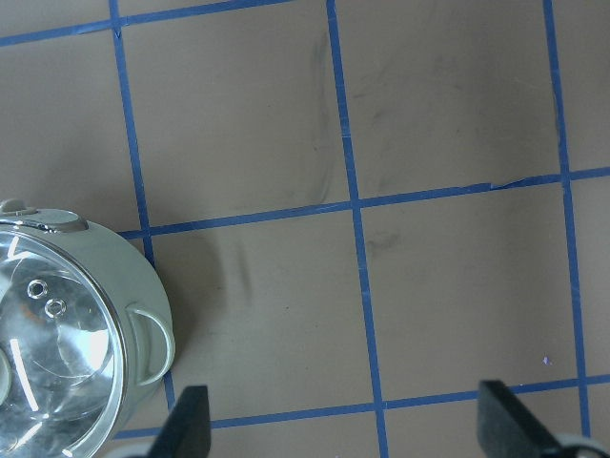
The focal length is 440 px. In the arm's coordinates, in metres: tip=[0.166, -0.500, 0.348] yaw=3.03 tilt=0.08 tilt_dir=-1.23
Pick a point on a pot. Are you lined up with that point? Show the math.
Pot: at (88, 338)
Spot straight below the gripper: (330, 273)
Offset right in the image ≈ -0.235 m
Offset up in the image ≈ -0.048 m
Image right, in the arm's axes = (cos(yaw), sin(yaw)) = (cos(3.03), sin(3.03)) = (-0.994, 0.111)
Image up, in the arm's axes = (-sin(yaw), cos(yaw)) = (-0.111, -0.994)
Move = offset right × image right + offset up × image up = -0.235 × (-0.994, 0.111) + (-0.048) × (-0.111, -0.994) = (0.239, 0.022) m
Goal = tip + move = (0.166, -0.500) + (0.239, 0.022) = (0.405, -0.478) m
Distance to move = √(0.239² + 0.022²) = 0.240 m
Lined up (within 0.02 m)? 0.240 ≥ 0.02, so no
